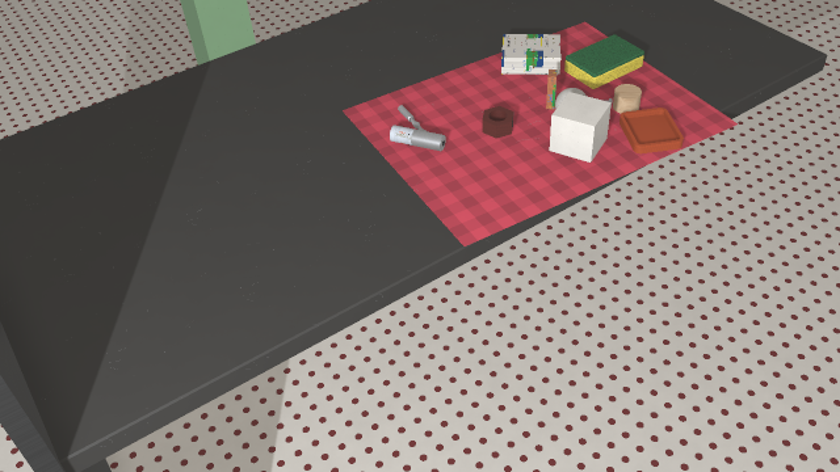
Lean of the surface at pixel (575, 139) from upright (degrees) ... 0
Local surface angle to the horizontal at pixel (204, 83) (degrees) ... 0
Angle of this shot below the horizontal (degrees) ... 44
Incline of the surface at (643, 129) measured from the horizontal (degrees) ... 0
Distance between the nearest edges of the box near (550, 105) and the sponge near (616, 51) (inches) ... 2
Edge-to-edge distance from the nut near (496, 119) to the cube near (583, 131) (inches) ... 2
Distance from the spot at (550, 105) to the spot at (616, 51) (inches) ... 6
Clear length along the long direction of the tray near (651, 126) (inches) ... 3
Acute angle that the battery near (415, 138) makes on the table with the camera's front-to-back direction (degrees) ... 65
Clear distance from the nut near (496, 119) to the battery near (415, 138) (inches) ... 2
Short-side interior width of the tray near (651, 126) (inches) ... 2
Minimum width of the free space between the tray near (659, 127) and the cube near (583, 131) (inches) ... 1
